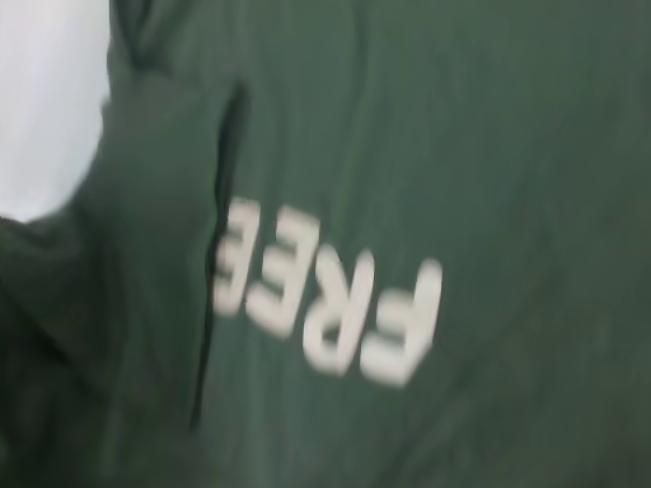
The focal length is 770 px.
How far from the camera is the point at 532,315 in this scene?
29.1 cm

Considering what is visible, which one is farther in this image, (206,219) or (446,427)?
(206,219)

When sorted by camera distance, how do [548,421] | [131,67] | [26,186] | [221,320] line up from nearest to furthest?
[548,421], [221,320], [131,67], [26,186]

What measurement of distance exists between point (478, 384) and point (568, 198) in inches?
3.12

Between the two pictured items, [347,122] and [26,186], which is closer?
[347,122]

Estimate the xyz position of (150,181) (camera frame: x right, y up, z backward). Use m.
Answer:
(-0.106, 0.038, -0.469)

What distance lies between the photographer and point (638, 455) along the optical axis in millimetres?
258

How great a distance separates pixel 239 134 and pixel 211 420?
0.508ft

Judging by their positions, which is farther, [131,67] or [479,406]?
[131,67]

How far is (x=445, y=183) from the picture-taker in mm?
327

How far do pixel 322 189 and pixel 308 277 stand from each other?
0.144 feet

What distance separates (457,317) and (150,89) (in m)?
0.268

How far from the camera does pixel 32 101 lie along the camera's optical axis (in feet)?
2.035

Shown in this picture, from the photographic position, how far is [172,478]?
16.29 inches

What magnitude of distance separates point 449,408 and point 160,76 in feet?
0.935

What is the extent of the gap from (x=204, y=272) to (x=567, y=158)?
0.214 metres

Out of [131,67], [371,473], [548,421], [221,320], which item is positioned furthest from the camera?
[131,67]

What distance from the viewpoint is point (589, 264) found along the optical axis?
27.9cm

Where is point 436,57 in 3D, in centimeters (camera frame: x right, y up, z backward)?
(5.0, 8.4, -34.6)

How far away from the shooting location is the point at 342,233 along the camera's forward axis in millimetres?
364

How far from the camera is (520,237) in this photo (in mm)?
297

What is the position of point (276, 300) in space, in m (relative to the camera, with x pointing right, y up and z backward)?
(-0.025, -0.028, -0.386)

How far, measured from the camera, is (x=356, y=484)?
0.332m
